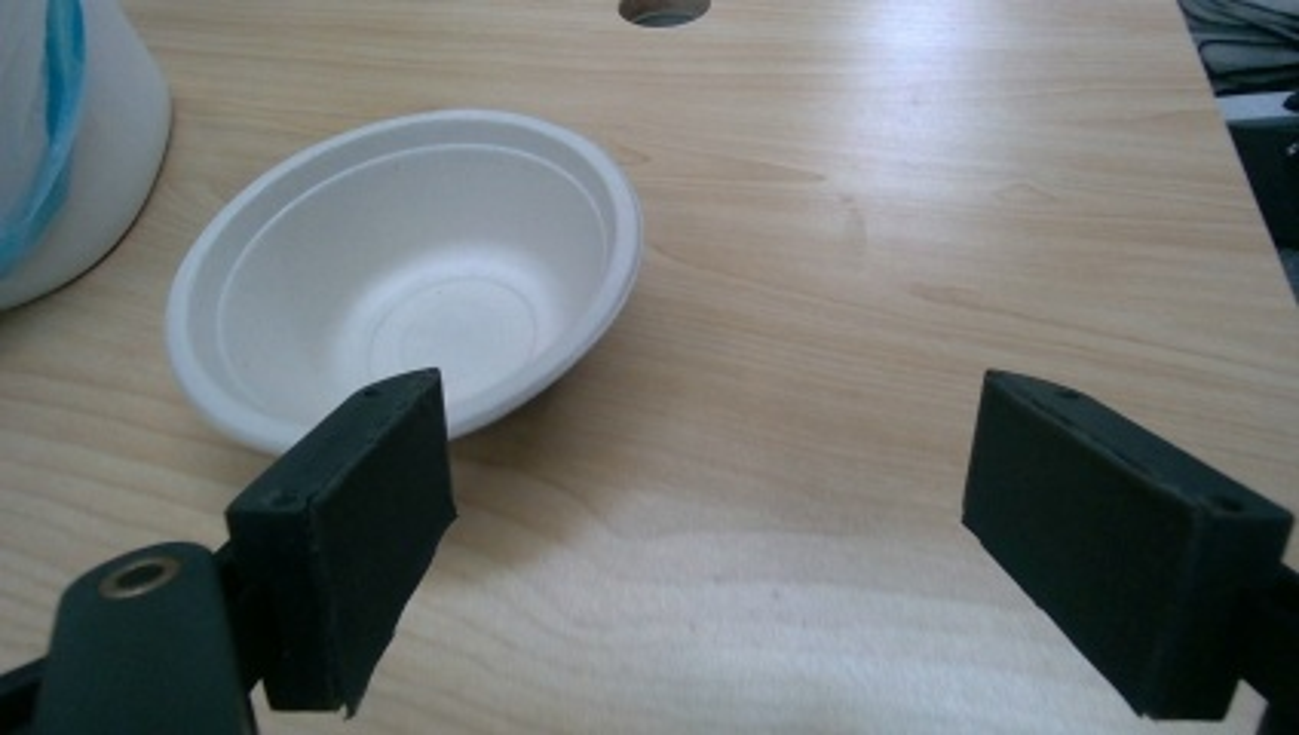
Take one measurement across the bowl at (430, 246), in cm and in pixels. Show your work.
Real size ≈ 13.1 cm
Edges: (169, 298), (639, 257)
Size in the image = √((639 − 169)² + (298 − 257)²) = 472 px
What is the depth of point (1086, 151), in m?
0.26
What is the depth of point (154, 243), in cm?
26.7
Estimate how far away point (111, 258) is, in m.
0.26
